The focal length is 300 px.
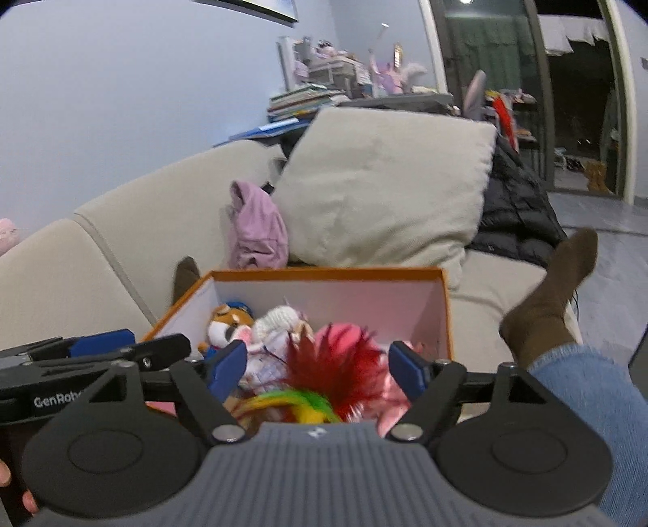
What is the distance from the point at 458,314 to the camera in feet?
1.254

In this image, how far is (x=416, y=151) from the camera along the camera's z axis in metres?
0.537

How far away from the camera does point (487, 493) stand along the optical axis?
0.035 m

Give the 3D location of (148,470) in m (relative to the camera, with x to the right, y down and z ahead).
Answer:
(-0.032, 0.035, 0.039)

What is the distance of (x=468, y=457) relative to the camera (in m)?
0.045

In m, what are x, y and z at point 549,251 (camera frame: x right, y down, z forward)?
(0.421, -0.045, 0.462)

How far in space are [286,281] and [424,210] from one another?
28.6cm

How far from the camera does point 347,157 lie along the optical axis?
564mm

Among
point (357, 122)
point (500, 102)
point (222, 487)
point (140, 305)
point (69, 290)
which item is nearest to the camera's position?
point (222, 487)

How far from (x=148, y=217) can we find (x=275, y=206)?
0.258 m

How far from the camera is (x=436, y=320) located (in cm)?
31.5

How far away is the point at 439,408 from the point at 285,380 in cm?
21.3

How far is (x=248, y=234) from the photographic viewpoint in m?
0.537

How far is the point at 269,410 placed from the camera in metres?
0.226

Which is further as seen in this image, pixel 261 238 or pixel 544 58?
pixel 544 58

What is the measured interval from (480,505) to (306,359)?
246 millimetres

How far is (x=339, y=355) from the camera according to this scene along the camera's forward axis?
11.07 inches

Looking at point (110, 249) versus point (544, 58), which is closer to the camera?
point (110, 249)

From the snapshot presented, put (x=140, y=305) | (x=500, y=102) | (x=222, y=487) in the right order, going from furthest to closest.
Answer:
(x=500, y=102), (x=140, y=305), (x=222, y=487)

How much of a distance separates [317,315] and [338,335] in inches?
1.94

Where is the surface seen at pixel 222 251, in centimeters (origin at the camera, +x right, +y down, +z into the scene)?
(-21.5, -5.0, 59.2)

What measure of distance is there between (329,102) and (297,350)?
3.604 feet

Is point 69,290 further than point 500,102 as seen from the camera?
No
